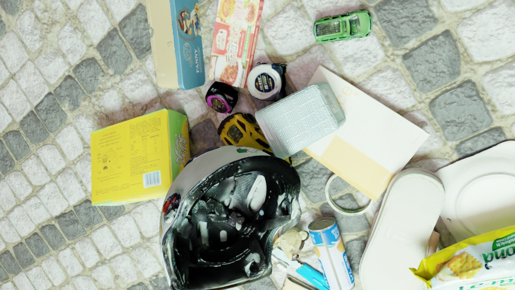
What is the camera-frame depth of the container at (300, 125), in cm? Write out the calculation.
Opposite edges: (266, 138), (337, 100)
Physical size across the line of sight: about 13.1 cm
Size in pixels = sqrt((337 - 266)^2 + (138 - 100)^2) = 81 px
Focal length: about 370 px
Depth = focal length * physical size / size in pixels = 370 * 13.1 / 81 = 59.8 cm
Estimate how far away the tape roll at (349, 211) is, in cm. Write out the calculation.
Opposite edges: (327, 180), (368, 210)
Physical size across the line of sight: about 8.9 cm
Size in pixels = sqrt((368 - 327)^2 + (210 - 180)^2) = 51 px
Depth = focal length * physical size / size in pixels = 370 * 8.9 / 51 = 64.6 cm
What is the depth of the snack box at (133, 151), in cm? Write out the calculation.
Opposite edges: (90, 157), (190, 157)
Physical size across the line of sight: about 19.9 cm
Size in pixels = 190 - 90 = 100 px
Depth = focal length * physical size / size in pixels = 370 * 19.9 / 100 = 73.6 cm
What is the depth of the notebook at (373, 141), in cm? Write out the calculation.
Opposite edges: (308, 84), (414, 155)
Physical size across the line of sight: about 21.4 cm
Size in pixels = sqrt((414 - 308)^2 + (155 - 84)^2) = 128 px
Depth = focal length * physical size / size in pixels = 370 * 21.4 / 128 = 61.9 cm
